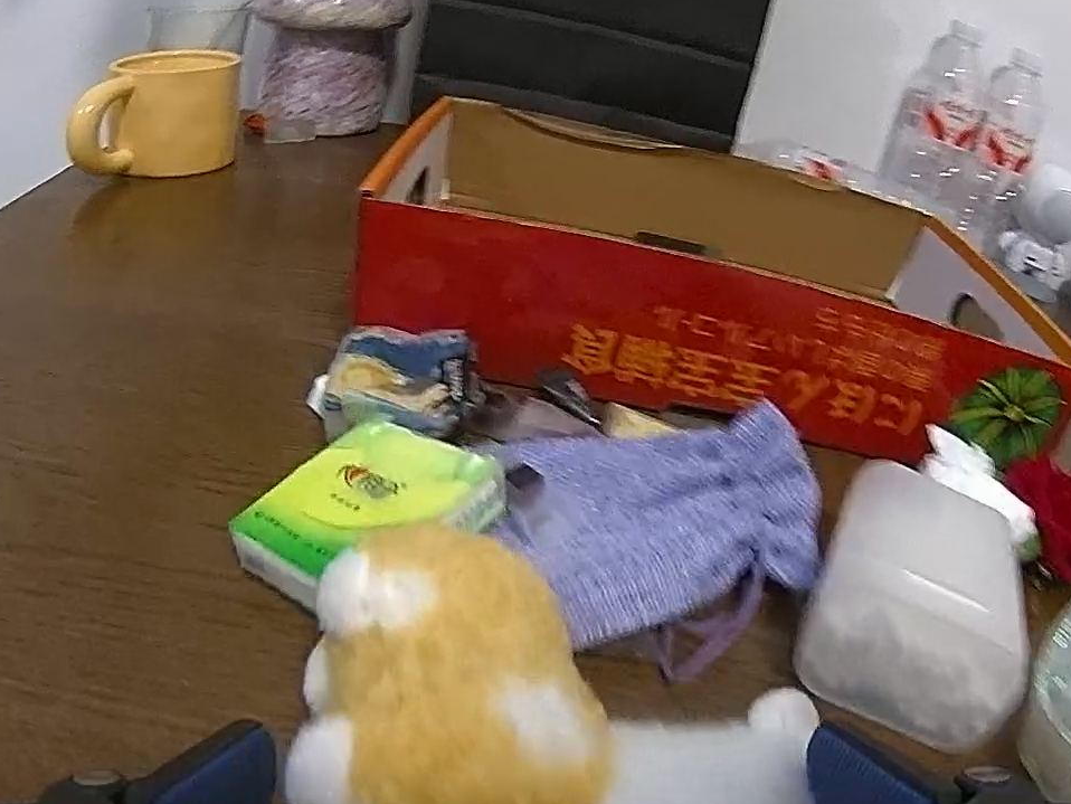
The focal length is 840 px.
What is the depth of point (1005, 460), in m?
0.35
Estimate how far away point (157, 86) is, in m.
0.44
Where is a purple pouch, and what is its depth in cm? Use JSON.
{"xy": [638, 531], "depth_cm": 25.1}
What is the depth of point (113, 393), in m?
0.29
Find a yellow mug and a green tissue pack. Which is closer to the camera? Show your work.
Yellow mug: pixel (179, 97), depth ≈ 45.4 cm
Green tissue pack: pixel (384, 475), depth ≈ 23.4 cm
Comparison: 23.4 < 45.4
Closer to the camera: green tissue pack
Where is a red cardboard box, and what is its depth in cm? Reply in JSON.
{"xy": [694, 278], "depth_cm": 30.2}
